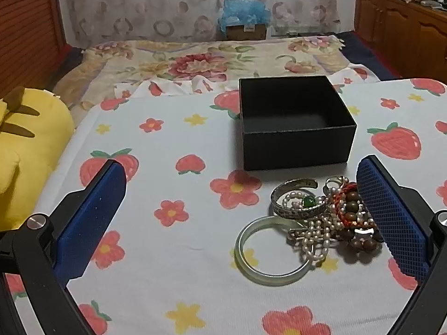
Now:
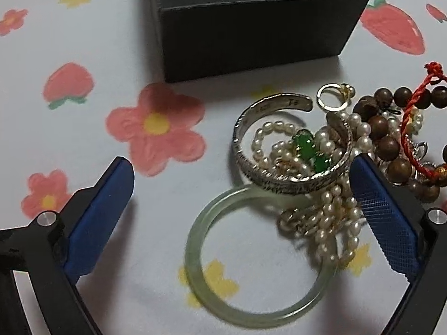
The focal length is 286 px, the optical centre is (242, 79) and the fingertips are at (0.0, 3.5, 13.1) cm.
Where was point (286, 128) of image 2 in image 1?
[302, 195]
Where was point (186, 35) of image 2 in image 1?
[256, 147]
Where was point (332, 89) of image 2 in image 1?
[335, 180]
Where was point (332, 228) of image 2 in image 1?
[314, 245]
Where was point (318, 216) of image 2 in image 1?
[307, 236]
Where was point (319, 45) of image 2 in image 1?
[330, 156]
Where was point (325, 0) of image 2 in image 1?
[328, 132]
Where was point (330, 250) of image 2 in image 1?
[312, 254]
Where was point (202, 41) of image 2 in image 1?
[263, 150]
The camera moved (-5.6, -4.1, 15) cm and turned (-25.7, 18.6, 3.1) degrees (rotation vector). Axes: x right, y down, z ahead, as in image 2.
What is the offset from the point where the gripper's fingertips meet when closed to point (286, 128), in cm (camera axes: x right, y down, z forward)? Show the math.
Match in image 1: (302, 195)
Lens distortion: too large to triangulate
Depth by eye ≈ 16.0 cm
Right of the camera = (x − centre x) × depth / focal length = (286 − 242) × 16.0 / 286 = 2.5 cm
Down from the camera = (y − centre y) × depth / focal length = (128 − 79) × 16.0 / 286 = 2.7 cm
From the fingertips = (right, down, depth) − fingertips = (2.5, 2.7, 16.0) − (0.0, 3.5, 13.1) = (2.5, -0.8, 2.9) cm
Is that point where the fingertips would close? no
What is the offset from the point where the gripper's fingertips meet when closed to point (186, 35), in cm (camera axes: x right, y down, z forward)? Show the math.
Match in image 1: (256, 147)
Lens distortion: small
With the camera's turn undone = (256, 147) rotated by (25.7, -18.6, -3.1) degrees = (160, 17)
Shift in x = 160 − 186 = -26 px
Pixels from centre = 160 − 242 = -82 px
Depth = (focal length × move right − pixels from centre × move ahead) / shift = (286 × (-5.6) − (-82) × 15) / (-26) = (-1601.6 − (-1230)) / (-26) = -371.6 / (-26) = 14.3 cm
Right of the camera = (x − centre x) × depth / focal length = (186 − 242) × 14.3 / 286 = -2.8 cm
Down from the camera = (y − centre y) × depth / focal length = (35 − 79) × 14.3 / 286 = -2.2 cm
From the fingertips = (right, down, depth) − fingertips = (-2.8, -2.2, 14.3) − (0.0, 3.5, 13.1) = (-2.8, -5.7, 1.2) cm
Is that point where the fingertips would close? no
